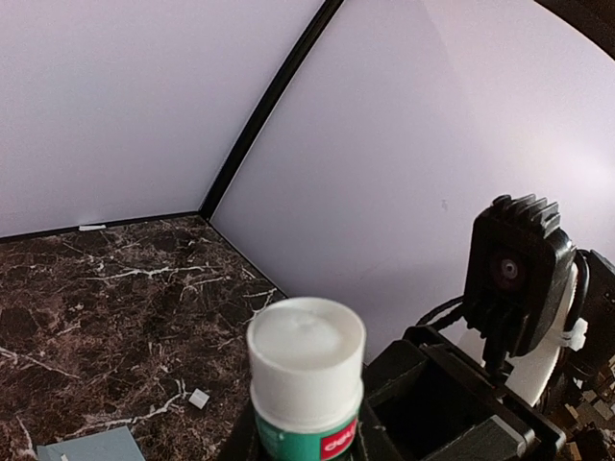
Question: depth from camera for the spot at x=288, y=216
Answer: About 0.842 m from the camera.

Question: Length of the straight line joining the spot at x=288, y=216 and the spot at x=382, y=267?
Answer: That's roughly 0.269 m.

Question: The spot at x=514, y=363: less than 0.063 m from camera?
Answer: No

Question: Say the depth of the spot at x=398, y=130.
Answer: It's roughly 0.696 m from the lens.

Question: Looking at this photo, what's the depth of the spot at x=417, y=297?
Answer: 0.717 m, roughly.

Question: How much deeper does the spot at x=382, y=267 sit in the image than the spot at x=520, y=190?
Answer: Roughly 0.157 m farther from the camera.

